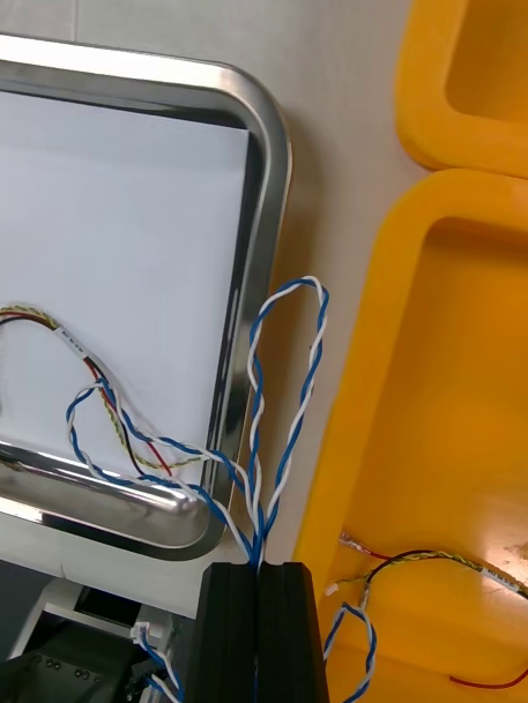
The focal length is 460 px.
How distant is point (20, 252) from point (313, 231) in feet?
0.538

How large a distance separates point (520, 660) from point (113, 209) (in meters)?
0.354

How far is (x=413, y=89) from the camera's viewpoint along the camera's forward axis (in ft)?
0.470

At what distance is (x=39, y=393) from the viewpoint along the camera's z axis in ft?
0.918

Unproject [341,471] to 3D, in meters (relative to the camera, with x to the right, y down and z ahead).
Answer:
(0.032, 0.049, 0.187)

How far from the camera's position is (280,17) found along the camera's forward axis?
0.664ft

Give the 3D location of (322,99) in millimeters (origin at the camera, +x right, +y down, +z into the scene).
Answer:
(27, -116, 209)

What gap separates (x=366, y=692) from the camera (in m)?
0.279

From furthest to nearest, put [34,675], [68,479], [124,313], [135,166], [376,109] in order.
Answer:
[34,675], [68,479], [124,313], [135,166], [376,109]

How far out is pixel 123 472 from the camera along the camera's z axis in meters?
0.287

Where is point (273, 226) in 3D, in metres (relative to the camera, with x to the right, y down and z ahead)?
(0.004, -0.054, 0.197)

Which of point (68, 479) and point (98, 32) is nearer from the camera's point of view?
point (98, 32)

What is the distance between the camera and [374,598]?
0.280 metres

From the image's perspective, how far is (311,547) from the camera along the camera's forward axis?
0.659 feet

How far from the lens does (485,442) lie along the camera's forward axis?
0.783ft

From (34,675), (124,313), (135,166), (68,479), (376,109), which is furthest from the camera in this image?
(34,675)

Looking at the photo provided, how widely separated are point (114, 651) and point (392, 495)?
48.4 cm

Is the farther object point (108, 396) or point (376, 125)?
point (108, 396)

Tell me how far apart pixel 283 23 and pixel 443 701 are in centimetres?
38.4

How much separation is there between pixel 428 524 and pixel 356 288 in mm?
141

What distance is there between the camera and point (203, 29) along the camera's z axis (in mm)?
209

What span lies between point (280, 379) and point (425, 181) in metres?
0.132

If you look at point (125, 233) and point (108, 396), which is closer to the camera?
point (125, 233)
